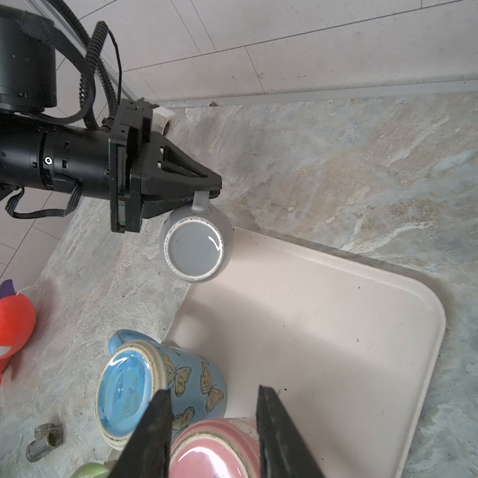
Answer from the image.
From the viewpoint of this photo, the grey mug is 0.26 m away.
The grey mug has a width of 0.07 m.
